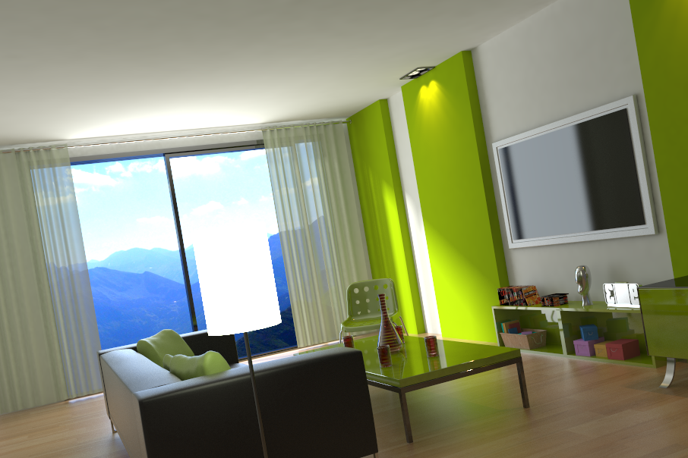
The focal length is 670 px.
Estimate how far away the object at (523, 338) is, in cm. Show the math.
Edge pixels: (501, 338), (546, 338)
True size: about 37.3 cm
Apparent size = 546 - 501 = 45 px
Distance from the camera = focal length * true size / apparent size = 670 * 37.3 / 45 = 555.4 cm
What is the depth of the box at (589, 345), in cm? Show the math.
Edge pixels: (573, 342), (604, 339)
True size: about 23.1 cm
Apparent size = sqrt((604 - 573)^2 + (342 - 339)^2) = 31 px
Distance from the camera = focal length * true size / apparent size = 670 * 23.1 / 31 = 499.3 cm
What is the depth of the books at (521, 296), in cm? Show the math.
Edge pixels: (498, 296), (539, 295)
True size: about 34.1 cm
Apparent size = sqrt((539 - 498)^2 + (296 - 295)^2) = 41 px
Distance from the camera = focal length * true size / apparent size = 670 * 34.1 / 41 = 557.2 cm
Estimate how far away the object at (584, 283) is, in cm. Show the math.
Edge pixels: (582, 265), (585, 306)
True size: about 30.4 cm
Apparent size = sqrt((585 - 582)^2 + (306 - 265)^2) = 41 px
Distance from the camera = focal length * true size / apparent size = 670 * 30.4 / 41 = 496.8 cm
